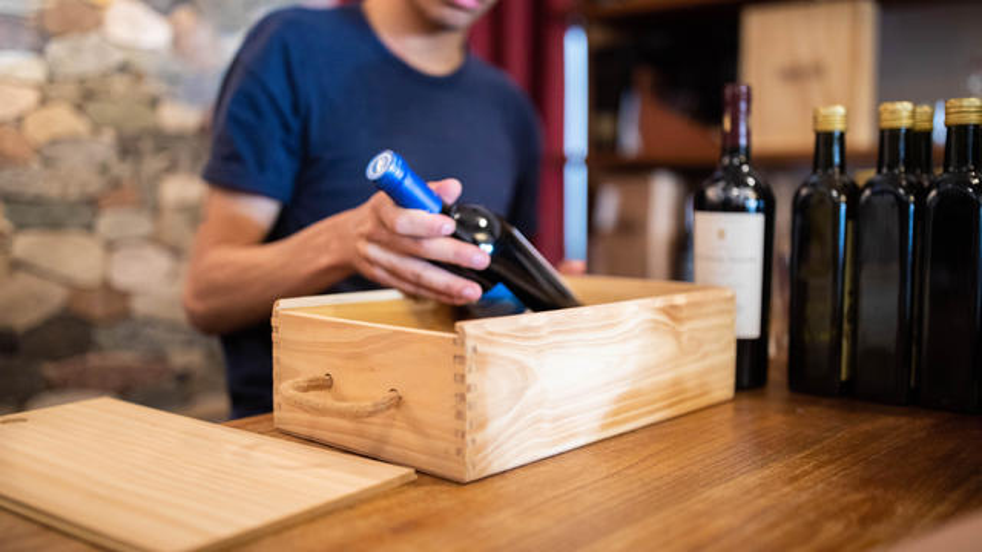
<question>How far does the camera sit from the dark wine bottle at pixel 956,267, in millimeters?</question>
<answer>Roughly 1052 millimeters.</answer>
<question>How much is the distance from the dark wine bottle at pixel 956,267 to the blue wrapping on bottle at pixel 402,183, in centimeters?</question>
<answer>It's about 48.3 centimeters.</answer>
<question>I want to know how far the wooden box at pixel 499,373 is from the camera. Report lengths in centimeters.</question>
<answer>The camera is 88.0 centimeters from the wooden box at pixel 499,373.</answer>
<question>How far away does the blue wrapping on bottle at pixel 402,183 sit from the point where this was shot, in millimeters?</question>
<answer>Estimated at 963 millimeters.</answer>
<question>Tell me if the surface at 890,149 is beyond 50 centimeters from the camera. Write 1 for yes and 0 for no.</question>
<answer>1</answer>
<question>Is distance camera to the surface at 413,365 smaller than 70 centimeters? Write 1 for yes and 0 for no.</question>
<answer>0</answer>
